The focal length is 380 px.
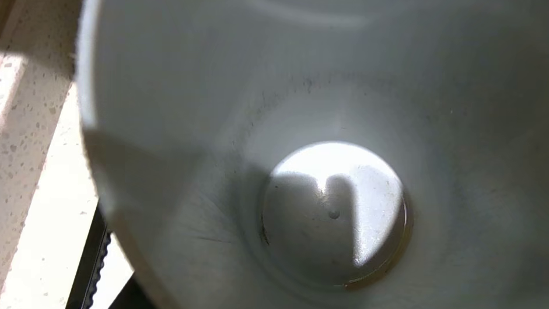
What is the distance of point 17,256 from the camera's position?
238mm

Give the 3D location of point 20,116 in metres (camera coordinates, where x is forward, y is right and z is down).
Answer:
(0.243, -0.151, -0.022)

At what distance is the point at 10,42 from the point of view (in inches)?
9.76

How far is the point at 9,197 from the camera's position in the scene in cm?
23.5

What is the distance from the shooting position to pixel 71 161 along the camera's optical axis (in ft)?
0.853

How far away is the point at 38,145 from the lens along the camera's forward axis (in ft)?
0.842

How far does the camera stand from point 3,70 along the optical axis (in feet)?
0.790

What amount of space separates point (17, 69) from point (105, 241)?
140 millimetres

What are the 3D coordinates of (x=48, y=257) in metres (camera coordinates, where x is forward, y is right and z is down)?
(0.236, -0.134, 0.062)

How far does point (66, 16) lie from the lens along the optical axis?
11.07 inches

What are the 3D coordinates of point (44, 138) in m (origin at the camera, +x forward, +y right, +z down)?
(0.261, -0.148, -0.010)

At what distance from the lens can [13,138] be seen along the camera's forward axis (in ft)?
0.783

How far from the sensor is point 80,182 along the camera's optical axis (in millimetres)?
253
